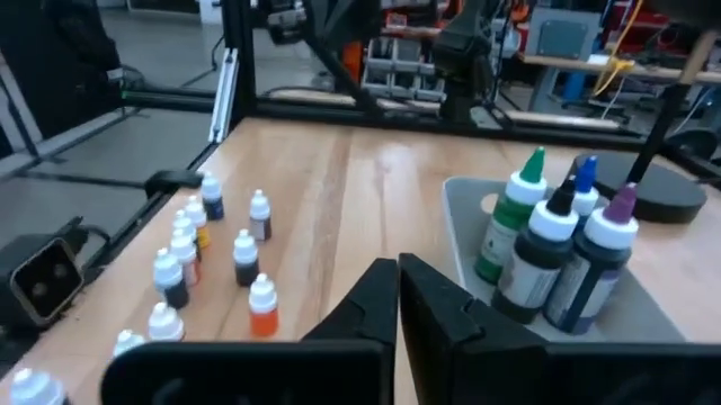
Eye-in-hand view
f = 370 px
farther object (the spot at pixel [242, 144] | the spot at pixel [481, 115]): The spot at pixel [481, 115].
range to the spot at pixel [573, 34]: 1.958 m.
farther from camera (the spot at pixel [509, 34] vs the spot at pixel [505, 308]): The spot at pixel [509, 34].
